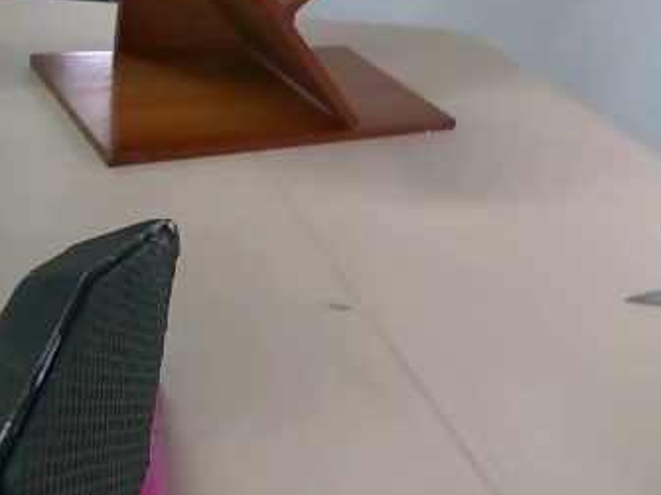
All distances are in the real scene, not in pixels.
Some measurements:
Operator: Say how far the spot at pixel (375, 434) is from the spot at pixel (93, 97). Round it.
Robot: 30 centimeters
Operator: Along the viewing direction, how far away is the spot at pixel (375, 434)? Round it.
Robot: 30 centimeters
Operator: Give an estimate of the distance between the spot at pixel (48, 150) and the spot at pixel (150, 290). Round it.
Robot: 36 centimeters
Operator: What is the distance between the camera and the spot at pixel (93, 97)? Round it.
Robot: 48 centimeters
